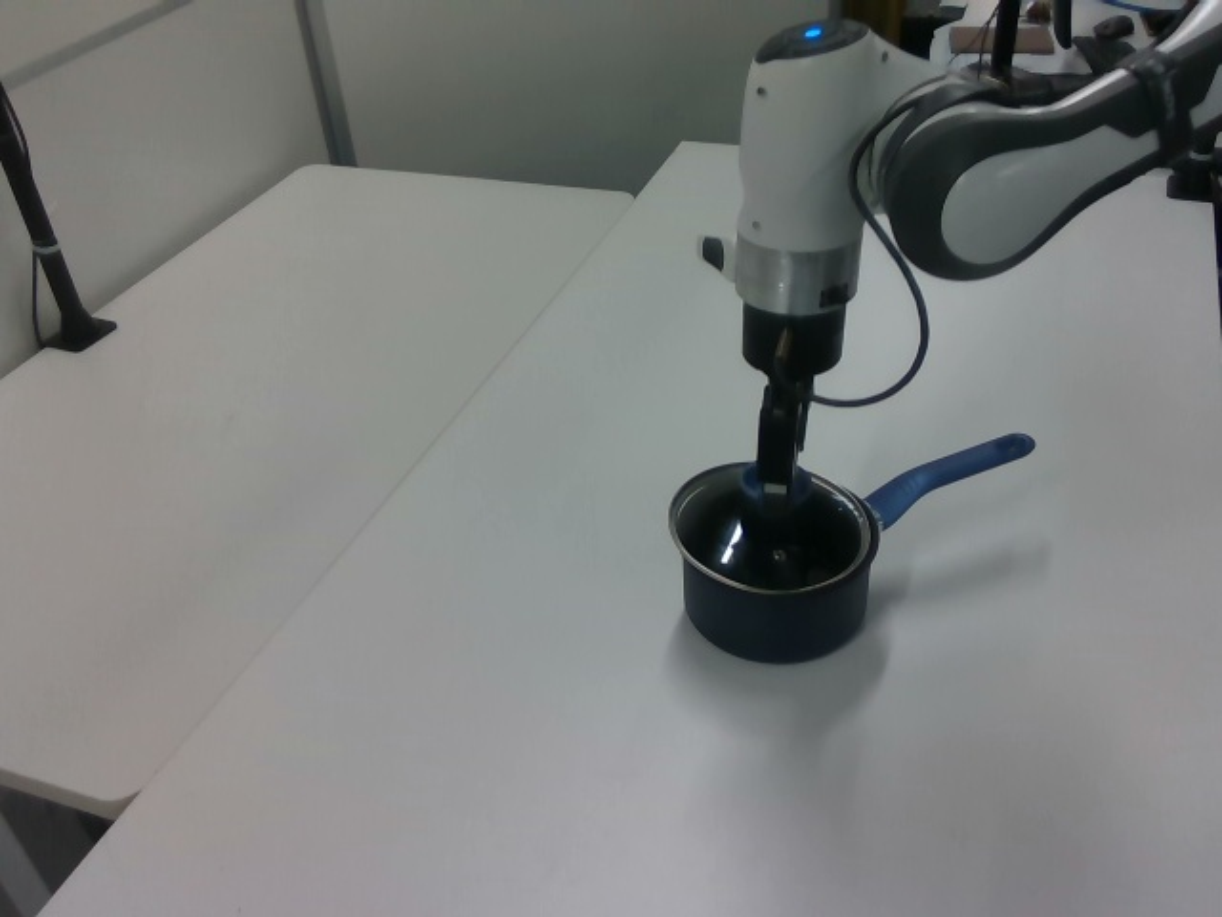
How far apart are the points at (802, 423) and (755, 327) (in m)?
0.084
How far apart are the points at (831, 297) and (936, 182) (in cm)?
13.7
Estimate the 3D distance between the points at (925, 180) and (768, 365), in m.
0.197
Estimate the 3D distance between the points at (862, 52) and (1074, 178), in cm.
15.0
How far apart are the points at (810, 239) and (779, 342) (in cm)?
8.3
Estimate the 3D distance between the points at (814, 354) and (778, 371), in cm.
2.9
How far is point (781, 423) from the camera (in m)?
0.823
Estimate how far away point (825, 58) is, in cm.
71.0
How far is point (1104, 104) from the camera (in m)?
0.664
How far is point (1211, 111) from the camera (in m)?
0.676
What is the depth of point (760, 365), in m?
0.842
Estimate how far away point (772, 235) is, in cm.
77.6
